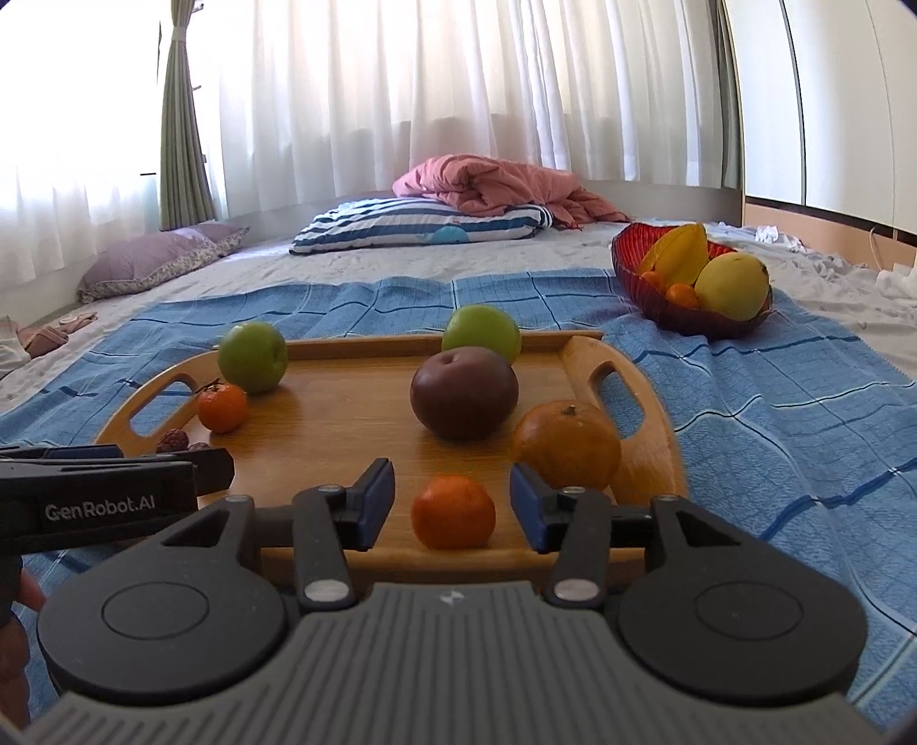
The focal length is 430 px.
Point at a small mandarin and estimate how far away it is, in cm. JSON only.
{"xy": [451, 510], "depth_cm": 16.7}
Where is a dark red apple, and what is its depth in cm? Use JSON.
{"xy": [465, 392], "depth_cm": 24.0}
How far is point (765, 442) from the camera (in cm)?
20.7
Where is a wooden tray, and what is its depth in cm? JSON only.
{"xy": [344, 424], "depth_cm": 27.8}
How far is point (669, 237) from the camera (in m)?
0.451
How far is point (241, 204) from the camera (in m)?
1.523
